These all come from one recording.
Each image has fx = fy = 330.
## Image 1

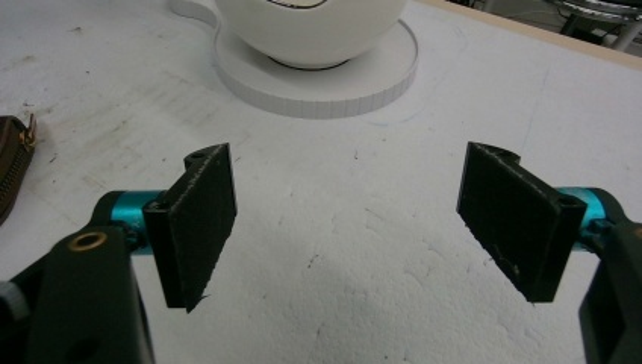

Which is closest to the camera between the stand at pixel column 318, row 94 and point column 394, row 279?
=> point column 394, row 279
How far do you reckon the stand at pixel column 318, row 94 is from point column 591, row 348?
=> 0.191 meters
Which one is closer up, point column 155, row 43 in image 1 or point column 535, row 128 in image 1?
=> point column 535, row 128 in image 1
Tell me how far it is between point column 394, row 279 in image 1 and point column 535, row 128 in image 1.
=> 0.160 meters
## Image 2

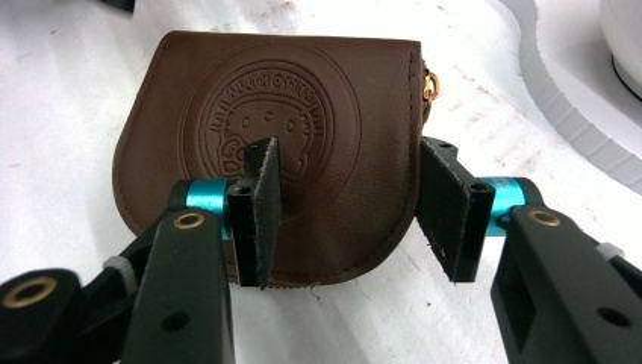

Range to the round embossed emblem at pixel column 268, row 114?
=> 0.103 meters
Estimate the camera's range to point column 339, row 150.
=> 0.099 meters
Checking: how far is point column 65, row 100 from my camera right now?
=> 0.166 meters
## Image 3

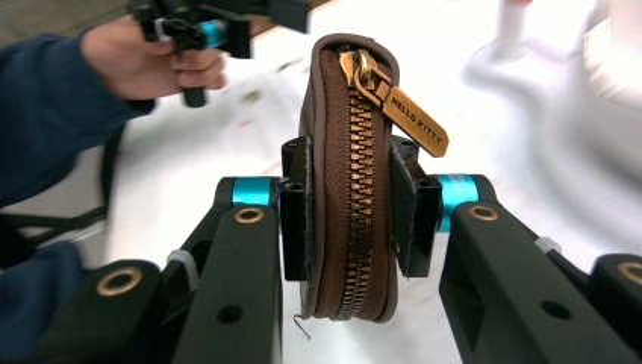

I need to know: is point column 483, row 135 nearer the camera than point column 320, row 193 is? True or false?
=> false
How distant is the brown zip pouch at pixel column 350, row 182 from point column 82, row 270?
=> 0.276 meters
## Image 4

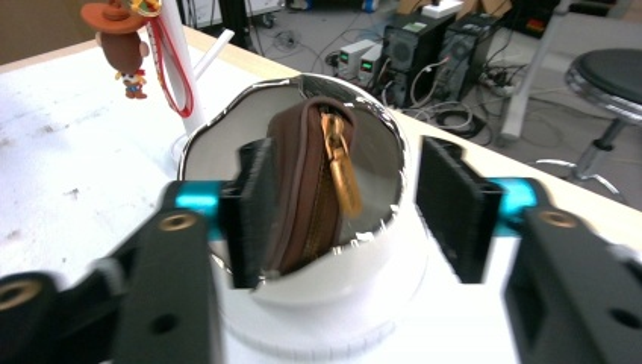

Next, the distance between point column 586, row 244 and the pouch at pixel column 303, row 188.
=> 0.093 meters
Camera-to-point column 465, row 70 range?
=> 1.462 meters
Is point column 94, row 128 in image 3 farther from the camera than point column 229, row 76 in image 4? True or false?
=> false
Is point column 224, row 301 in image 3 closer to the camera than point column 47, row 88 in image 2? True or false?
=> true
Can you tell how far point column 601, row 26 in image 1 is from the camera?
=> 1.547 meters
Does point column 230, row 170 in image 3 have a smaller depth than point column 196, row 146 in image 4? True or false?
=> false
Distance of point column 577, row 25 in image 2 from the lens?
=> 0.187 meters
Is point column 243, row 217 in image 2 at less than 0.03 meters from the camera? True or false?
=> false
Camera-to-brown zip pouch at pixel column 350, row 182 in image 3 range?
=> 0.097 meters
